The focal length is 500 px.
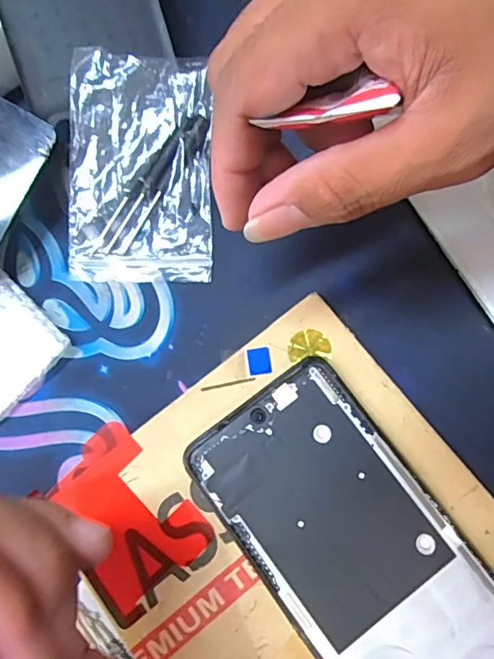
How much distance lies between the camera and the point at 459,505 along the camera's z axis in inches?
8.29

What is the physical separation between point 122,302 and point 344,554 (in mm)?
150

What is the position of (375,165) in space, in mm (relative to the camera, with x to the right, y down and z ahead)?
(37, -47, 141)

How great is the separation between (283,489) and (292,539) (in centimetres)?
2.0

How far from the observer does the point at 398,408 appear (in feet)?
0.720

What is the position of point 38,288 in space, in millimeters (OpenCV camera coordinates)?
(-102, -20, 242)

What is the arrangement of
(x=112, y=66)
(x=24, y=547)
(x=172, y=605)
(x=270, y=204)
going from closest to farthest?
(x=24, y=547)
(x=270, y=204)
(x=172, y=605)
(x=112, y=66)

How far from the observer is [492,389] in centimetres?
22.3

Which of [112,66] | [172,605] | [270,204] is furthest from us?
[112,66]

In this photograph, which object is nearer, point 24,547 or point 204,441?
point 24,547

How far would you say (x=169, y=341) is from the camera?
23.5 centimetres

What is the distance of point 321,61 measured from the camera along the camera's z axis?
5.43 inches

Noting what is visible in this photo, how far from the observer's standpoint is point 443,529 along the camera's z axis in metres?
0.203

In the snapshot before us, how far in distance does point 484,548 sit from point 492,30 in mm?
190

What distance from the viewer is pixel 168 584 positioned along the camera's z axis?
0.209 meters

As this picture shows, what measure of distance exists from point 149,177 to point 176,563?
6.95 inches

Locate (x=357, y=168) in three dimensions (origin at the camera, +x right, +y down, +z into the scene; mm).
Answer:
(32, -46, 143)

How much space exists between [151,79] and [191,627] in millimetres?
244

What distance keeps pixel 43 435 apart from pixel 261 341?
109 mm

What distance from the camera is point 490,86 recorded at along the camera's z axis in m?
0.127

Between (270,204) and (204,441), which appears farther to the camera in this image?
(204,441)

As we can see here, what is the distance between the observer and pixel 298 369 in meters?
0.215
